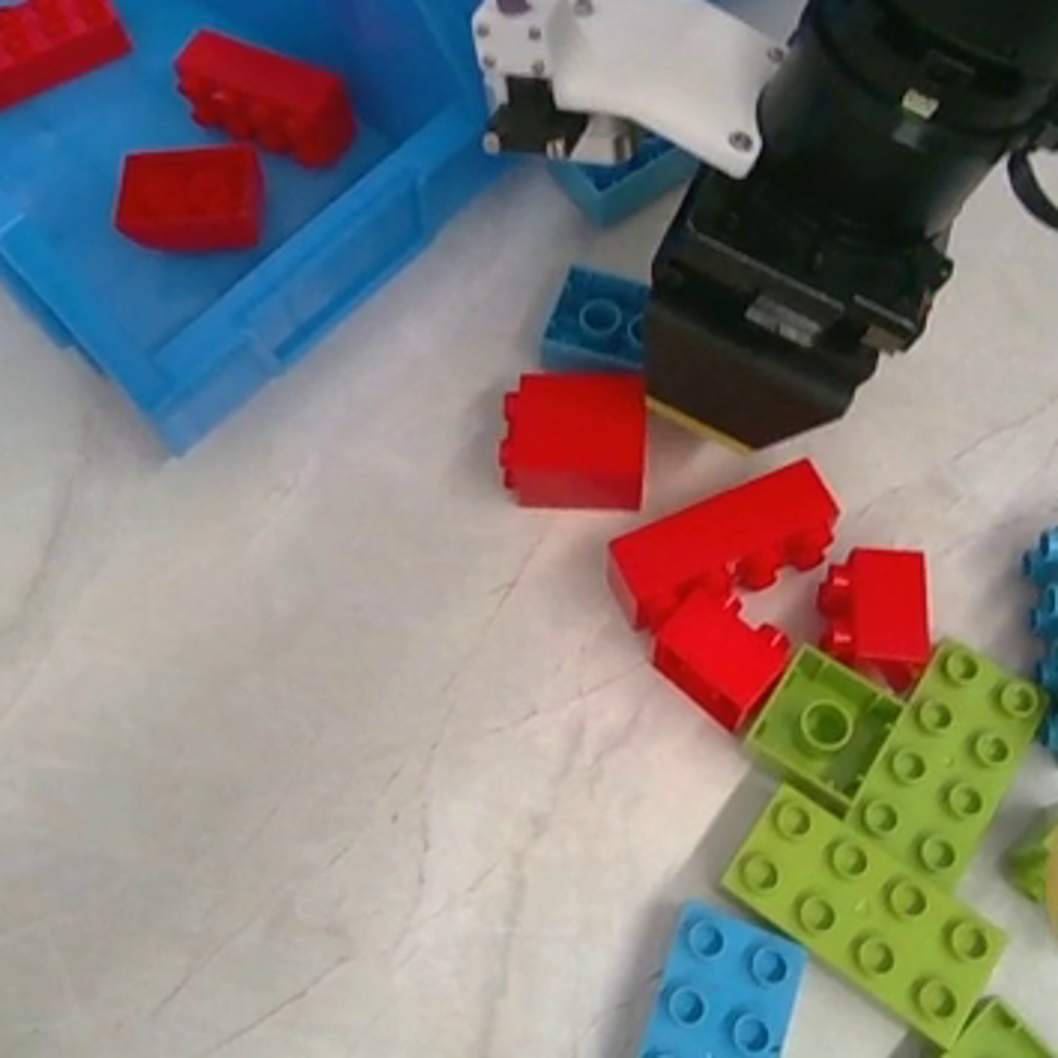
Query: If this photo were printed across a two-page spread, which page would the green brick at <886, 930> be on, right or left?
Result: Right.
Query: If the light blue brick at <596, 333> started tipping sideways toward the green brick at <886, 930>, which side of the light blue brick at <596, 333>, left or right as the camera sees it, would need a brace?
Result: Right.
